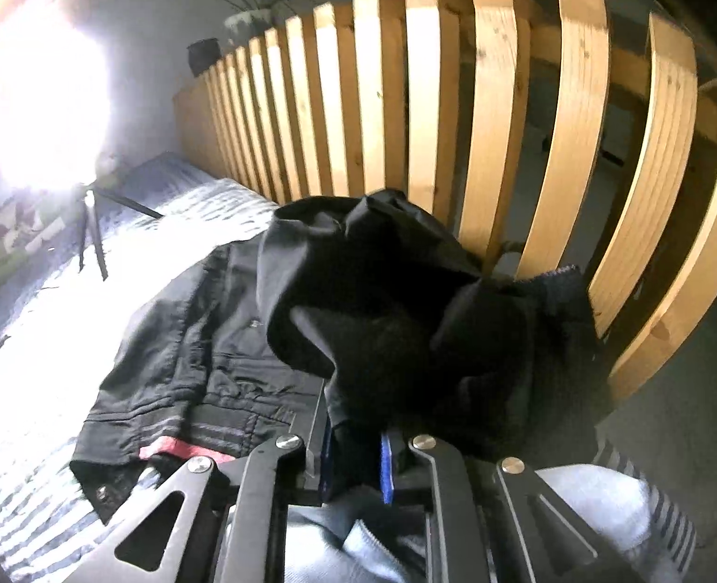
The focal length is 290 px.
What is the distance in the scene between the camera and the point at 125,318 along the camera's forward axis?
10.16 inches

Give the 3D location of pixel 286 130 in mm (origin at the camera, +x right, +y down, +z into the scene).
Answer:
(-95, -220, 341)

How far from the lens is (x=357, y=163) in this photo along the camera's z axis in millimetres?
300

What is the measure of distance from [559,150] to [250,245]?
0.273 meters

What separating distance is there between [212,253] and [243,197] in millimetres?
235

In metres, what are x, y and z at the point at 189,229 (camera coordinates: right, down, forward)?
(-0.262, -0.101, 0.390)

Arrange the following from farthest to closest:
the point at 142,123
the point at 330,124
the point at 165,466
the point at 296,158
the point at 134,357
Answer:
the point at 142,123 > the point at 296,158 > the point at 330,124 > the point at 134,357 > the point at 165,466

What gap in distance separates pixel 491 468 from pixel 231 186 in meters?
0.579

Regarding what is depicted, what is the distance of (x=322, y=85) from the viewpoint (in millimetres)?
264

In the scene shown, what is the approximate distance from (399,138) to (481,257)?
13.7cm

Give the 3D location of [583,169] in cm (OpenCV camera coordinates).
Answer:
(13.1, -7.4, 12.0)

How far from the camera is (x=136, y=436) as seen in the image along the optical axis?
15.2 centimetres

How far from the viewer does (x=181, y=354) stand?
20.7 centimetres

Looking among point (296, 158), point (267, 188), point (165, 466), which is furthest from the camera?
point (267, 188)

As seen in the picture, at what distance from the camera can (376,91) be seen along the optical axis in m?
0.221

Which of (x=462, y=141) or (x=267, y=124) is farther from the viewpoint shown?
(x=267, y=124)

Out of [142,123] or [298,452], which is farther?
[142,123]

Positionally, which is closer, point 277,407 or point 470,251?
point 277,407

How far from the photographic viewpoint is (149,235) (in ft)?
1.323

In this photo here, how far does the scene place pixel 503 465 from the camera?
62 mm

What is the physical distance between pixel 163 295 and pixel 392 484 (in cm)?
27.1

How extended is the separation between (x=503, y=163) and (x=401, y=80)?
12.6 centimetres

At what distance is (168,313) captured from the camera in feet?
0.748
